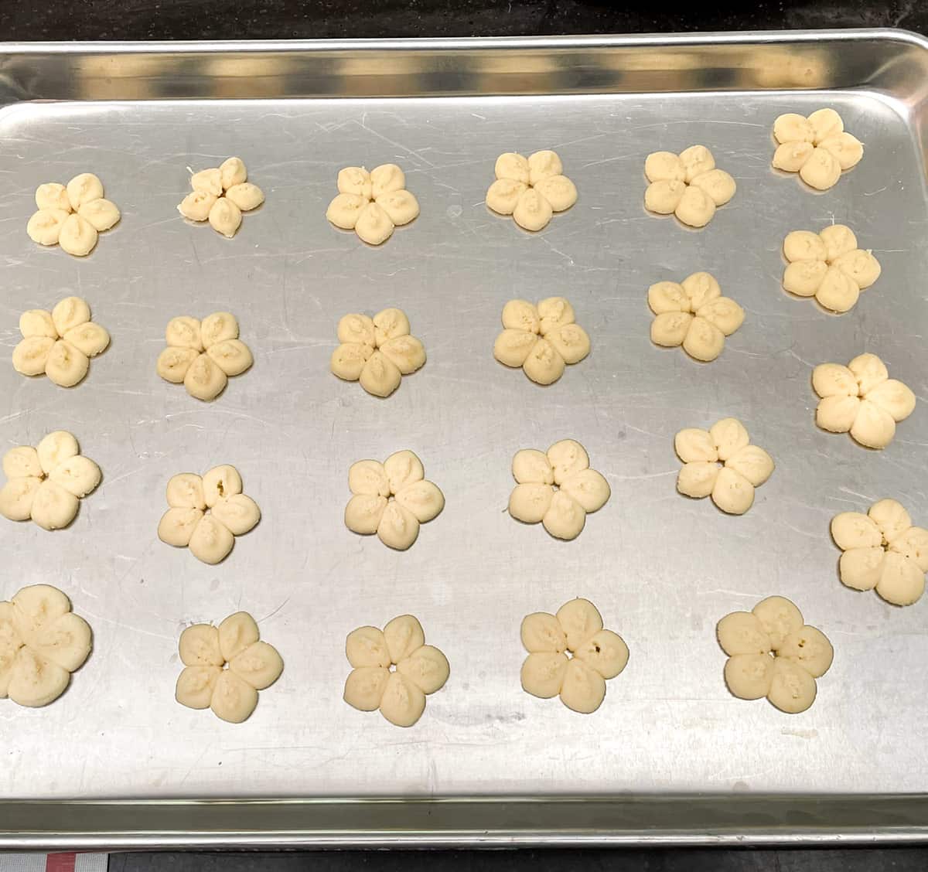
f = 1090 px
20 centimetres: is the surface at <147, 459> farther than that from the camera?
yes
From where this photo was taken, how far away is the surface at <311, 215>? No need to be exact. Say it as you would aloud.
forty-eight centimetres
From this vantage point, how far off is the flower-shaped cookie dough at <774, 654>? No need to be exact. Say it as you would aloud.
forty-two centimetres
